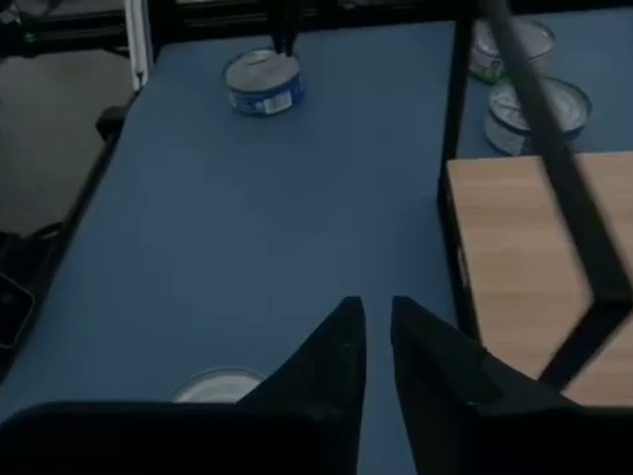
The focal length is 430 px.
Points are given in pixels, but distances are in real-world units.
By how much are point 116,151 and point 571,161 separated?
1.396 feet

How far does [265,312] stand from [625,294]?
0.240 meters

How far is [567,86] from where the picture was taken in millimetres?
371

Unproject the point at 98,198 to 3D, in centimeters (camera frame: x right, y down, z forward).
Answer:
(-19.9, -3.6, 40.0)

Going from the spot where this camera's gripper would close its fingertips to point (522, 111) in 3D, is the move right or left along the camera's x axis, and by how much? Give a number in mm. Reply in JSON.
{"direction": "right", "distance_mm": 52}

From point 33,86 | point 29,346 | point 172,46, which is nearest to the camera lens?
point 29,346

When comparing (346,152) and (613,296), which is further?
(346,152)

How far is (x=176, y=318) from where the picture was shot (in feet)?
1.024

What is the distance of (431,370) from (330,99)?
1.371ft

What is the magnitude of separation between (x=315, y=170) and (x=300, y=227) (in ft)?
0.218

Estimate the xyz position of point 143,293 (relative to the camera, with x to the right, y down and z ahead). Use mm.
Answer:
(-131, 43, 330)

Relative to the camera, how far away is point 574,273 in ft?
0.811

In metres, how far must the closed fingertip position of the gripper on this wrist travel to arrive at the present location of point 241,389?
0.160

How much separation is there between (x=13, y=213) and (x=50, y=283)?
4.246 feet

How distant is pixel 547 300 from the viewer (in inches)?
9.40

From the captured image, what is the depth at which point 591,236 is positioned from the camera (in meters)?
0.104

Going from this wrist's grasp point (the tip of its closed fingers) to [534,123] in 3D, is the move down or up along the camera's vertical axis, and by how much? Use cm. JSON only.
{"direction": "up", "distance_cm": 5.5}

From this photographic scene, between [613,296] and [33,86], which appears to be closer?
[613,296]

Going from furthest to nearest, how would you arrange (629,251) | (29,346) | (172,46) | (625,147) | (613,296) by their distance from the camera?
1. (172,46)
2. (625,147)
3. (29,346)
4. (629,251)
5. (613,296)

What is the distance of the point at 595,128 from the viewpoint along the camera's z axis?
38.1cm

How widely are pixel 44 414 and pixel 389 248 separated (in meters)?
0.302

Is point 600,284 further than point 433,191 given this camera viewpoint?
No

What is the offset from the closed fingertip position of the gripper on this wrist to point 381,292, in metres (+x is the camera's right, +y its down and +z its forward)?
(0.032, 0.020, 0.197)

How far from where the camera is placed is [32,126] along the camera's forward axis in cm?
166.8

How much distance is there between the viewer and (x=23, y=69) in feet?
6.351

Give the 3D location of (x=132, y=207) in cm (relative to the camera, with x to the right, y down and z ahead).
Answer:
(-16.3, -2.6, 38.8)

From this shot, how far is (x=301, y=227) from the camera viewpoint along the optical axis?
1.153 ft
